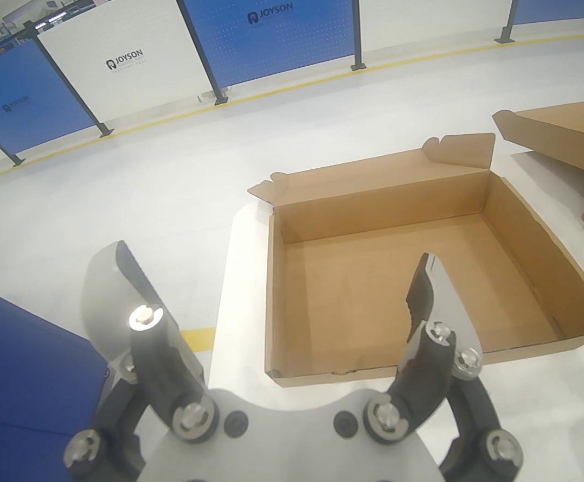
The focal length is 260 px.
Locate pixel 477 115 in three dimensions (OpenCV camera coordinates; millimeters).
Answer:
(1284, -870, 1726)

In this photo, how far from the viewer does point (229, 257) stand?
0.423 m

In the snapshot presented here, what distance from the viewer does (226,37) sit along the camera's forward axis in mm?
2456

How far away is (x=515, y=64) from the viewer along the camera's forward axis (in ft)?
6.871

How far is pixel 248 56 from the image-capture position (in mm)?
2602

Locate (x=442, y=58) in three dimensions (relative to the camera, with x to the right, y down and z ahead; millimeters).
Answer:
(1468, -1773, 2420)

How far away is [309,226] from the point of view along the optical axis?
0.404 m

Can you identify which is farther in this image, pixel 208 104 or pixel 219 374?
pixel 208 104

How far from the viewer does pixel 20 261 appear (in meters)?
1.841

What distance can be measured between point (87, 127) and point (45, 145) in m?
0.800

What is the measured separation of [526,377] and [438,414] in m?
0.099

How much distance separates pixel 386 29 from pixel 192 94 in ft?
6.959

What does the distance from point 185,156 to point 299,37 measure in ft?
5.282

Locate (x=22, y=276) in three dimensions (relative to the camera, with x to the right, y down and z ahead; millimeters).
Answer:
(-1901, 249, 1720)

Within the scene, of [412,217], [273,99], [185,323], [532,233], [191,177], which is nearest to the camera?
[532,233]

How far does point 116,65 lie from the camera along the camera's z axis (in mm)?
2561

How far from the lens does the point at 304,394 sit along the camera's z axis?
0.279m

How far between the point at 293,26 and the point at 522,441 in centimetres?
312.0

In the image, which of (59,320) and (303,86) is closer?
(59,320)

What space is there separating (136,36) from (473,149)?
3239mm

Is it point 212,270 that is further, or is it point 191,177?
point 191,177

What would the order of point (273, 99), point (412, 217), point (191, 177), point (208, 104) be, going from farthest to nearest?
1. point (208, 104)
2. point (273, 99)
3. point (191, 177)
4. point (412, 217)

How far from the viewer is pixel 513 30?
2.457 metres
